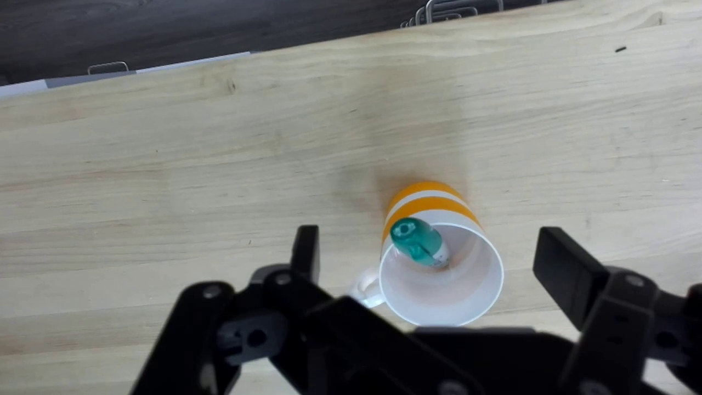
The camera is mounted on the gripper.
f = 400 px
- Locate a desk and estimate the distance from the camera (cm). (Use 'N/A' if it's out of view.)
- (192, 192), 31.8 cm
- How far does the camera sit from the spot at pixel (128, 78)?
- 28.9 cm.
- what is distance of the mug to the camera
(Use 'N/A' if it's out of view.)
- 27.2 cm.
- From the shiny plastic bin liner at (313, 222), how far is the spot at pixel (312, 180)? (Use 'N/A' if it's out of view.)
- N/A
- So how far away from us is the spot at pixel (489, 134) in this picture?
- 28.7 cm.
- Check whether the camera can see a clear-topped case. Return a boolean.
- False
